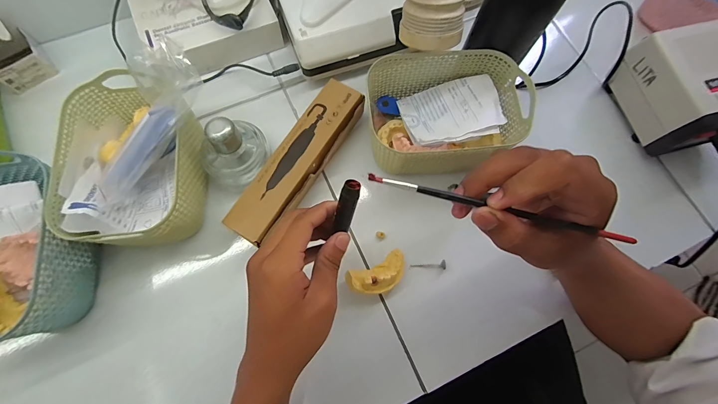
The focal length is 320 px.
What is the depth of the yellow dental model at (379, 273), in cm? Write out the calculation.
Edge pixels: (349, 288), (405, 262)
True size parallel to the image plane ≈ 6.8 cm
Size in pixels = √((405 - 349)² + (288 - 262)²) = 62 px
Distance = focal length × true size / size in pixels = 320 × 6.8 / 62 = 35.1 cm
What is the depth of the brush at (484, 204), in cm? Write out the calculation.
Edge pixels: (367, 176), (636, 242)
True size parallel to the image plane ≈ 18.1 cm
Size in pixels = √((636 - 367)² + (242 - 176)²) = 277 px
Distance = focal length × true size / size in pixels = 320 × 18.1 / 277 = 20.9 cm
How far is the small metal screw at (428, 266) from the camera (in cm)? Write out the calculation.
Edge pixels: (410, 267), (445, 261)
True size parallel to the image plane ≈ 4.1 cm
Size in pixels = √((445 - 410)² + (267 - 261)²) = 36 px
Distance = focal length × true size / size in pixels = 320 × 4.1 / 36 = 36.4 cm
